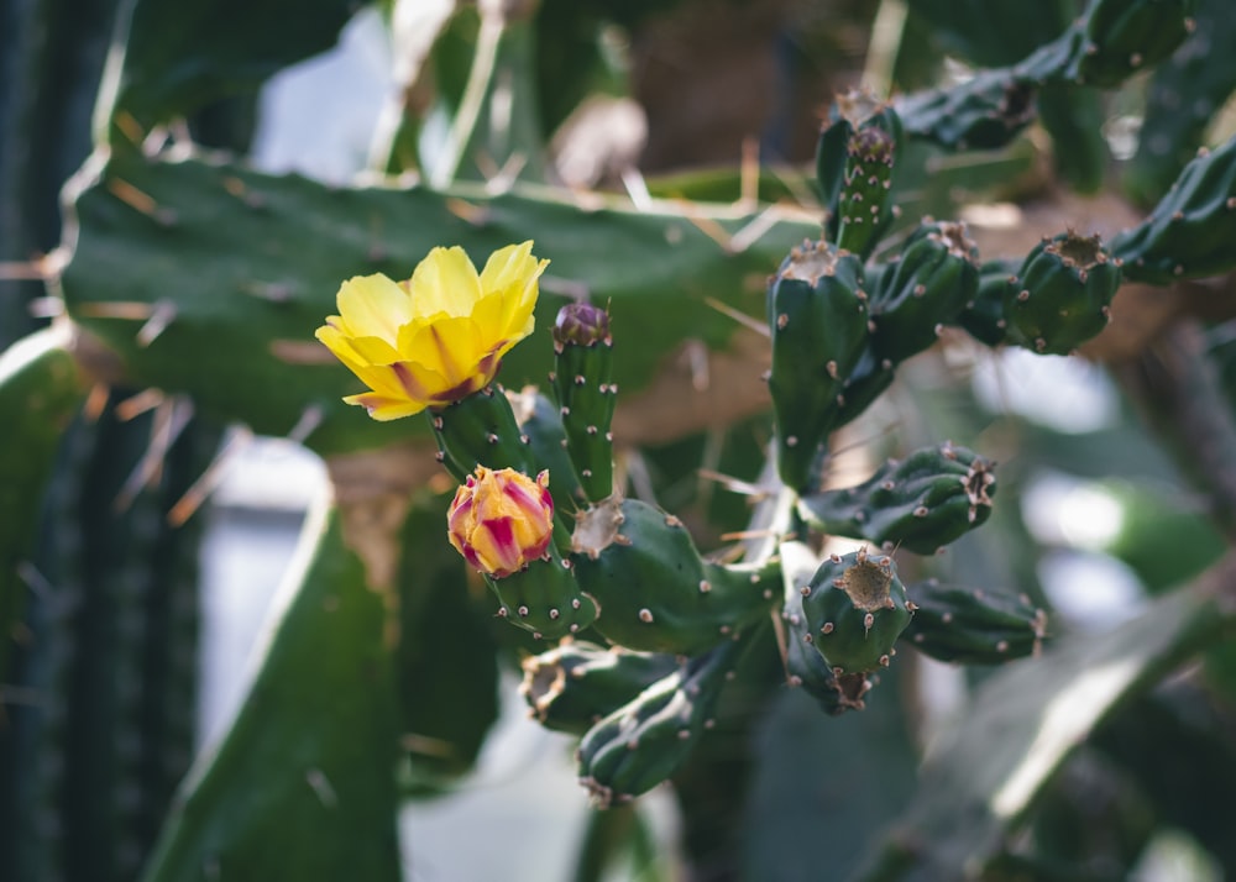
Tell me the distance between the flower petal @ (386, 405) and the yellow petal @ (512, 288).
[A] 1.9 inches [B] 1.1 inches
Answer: A
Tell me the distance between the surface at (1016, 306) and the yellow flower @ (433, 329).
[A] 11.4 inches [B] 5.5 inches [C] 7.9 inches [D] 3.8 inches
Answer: C
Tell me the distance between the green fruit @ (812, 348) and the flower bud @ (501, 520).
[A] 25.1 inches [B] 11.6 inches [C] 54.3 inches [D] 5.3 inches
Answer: D
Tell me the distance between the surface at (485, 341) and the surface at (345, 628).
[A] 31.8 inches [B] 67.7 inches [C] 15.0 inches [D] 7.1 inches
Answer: C
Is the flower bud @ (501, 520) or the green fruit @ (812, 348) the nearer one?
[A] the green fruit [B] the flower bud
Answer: B
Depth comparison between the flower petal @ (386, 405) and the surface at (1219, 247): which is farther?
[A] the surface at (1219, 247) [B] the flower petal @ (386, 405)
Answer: A
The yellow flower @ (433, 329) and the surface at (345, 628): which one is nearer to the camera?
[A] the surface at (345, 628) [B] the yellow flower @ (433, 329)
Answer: B
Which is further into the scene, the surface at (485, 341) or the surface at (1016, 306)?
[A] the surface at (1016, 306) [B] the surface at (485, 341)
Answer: A
